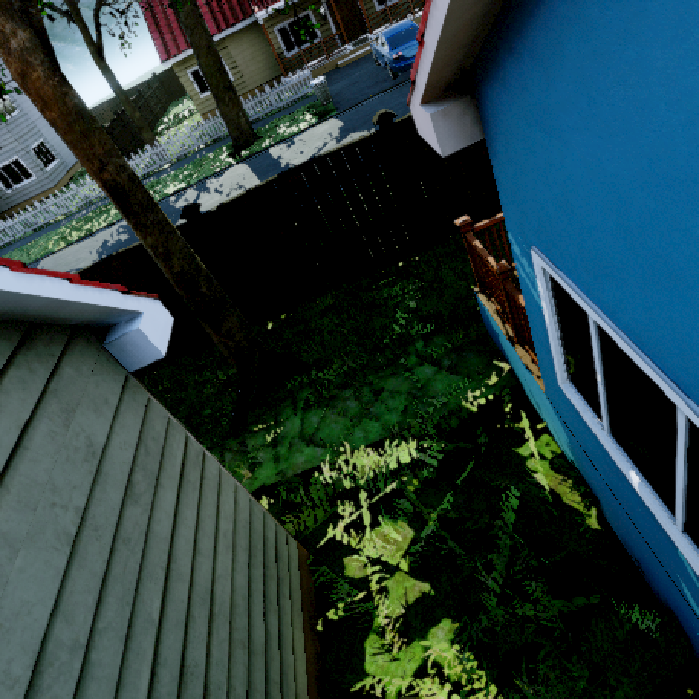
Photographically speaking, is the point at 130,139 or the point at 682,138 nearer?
the point at 682,138

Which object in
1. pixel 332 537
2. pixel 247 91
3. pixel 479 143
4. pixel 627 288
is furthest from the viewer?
pixel 247 91

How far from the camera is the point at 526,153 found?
2.58 metres

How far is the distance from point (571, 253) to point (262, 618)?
3.56m

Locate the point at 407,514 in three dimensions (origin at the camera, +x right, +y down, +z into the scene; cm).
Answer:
(66, 184, 560)

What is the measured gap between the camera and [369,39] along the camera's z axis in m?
22.8

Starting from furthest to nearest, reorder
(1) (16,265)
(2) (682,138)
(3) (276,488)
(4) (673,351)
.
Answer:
1. (3) (276,488)
2. (1) (16,265)
3. (4) (673,351)
4. (2) (682,138)

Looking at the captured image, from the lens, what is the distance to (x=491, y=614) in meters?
4.47

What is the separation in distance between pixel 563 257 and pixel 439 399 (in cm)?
369

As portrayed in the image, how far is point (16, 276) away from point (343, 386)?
16.4ft

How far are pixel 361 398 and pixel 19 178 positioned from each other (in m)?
29.3

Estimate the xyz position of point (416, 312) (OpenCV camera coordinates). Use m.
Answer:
(1.08, -0.60, 7.77)

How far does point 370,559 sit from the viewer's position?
5.16 meters

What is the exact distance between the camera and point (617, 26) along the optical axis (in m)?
1.44

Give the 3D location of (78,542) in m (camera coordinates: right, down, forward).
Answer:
(-1.41, 0.99, 2.62)

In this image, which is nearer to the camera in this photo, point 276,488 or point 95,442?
point 95,442

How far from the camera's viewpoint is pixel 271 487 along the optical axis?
6.66 m

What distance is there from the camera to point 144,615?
112 inches

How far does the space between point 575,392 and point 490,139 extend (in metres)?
1.99

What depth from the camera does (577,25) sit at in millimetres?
1630

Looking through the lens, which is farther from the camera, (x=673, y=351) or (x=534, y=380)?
(x=534, y=380)

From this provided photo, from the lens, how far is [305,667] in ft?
14.4

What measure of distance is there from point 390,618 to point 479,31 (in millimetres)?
4854
